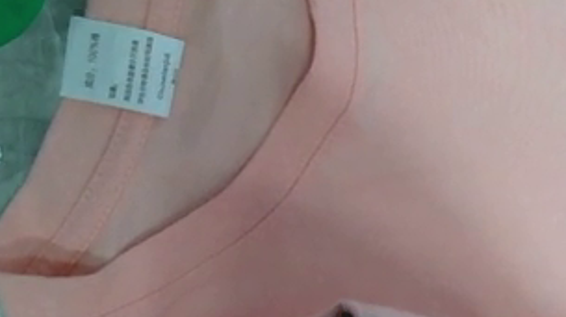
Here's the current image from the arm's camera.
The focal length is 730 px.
Operator: Is the neck label narrow enough for a 1.5 centimetres grip? Yes or no?
Robot: No.
Operator: Should the neck label be moved right or left so that it lands in the horizontal middle of the photo?
Robot: Right.
